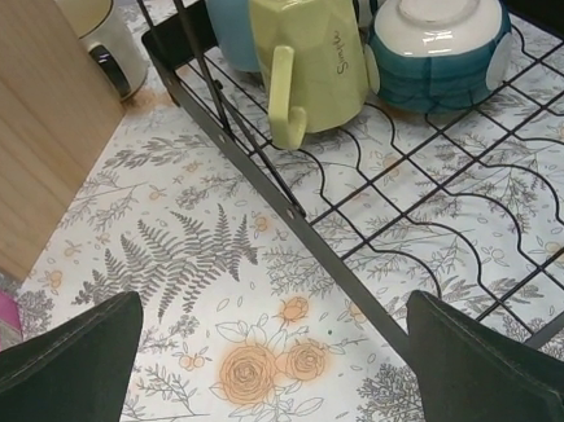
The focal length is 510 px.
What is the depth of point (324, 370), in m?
0.342
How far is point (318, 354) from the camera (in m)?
0.349
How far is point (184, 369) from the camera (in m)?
0.364
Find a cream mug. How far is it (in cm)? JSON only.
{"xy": [87, 7], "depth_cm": 48.1}
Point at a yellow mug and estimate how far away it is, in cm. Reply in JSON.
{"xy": [304, 20], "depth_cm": 33.9}
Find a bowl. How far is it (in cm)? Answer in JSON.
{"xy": [438, 48], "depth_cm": 36.4}
